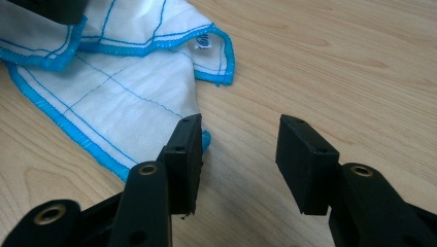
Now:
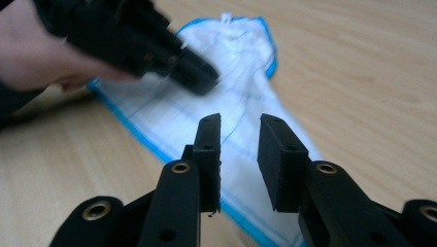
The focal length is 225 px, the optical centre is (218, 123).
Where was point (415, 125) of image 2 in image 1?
[326, 68]
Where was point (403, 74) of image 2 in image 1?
[314, 20]
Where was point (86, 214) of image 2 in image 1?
on the gripper
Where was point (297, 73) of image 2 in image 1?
hidden
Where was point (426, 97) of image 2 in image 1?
[334, 40]
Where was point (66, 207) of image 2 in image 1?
out of view
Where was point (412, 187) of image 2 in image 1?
[325, 131]
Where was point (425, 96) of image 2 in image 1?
[333, 39]
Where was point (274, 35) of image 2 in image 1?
out of view
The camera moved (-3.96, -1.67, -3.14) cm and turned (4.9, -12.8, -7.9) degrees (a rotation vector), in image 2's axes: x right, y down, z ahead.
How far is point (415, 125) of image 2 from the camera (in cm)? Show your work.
Match in image 1: (326, 68)
Lens distortion: small
Corrected for the turn = (326, 68) rotated by (-4.9, 12.8, 7.9) degrees = (401, 102)
Parallax in y = 102 - 125 = -23 px
Pixels from centre = 102 - 123 = -21 px
Depth = (focal length * move down - pixels from centre * move ahead) / parallax = (225 * (-1.67) - (-21) * (-3.14)) / (-23) = (-375.75 - 65.94) / (-23) = -441.69 / (-23) = 19.2 cm
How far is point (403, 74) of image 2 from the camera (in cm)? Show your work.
Match in image 1: (314, 20)
Lens distortion: small
Corrected for the turn = (314, 20) rotated by (-4.9, 12.8, 7.9) degrees = (390, 49)
Parallax in y = 49 - 74 = -25 px
Pixels from centre = 49 - 123 = -74 px
Depth = (focal length * move down - pixels from centre * move ahead) / parallax = (225 * (-1.67) - (-74) * (-3.14)) / (-25) = (-375.75 - 232.36) / (-25) = -608.11 / (-25) = 24.3 cm
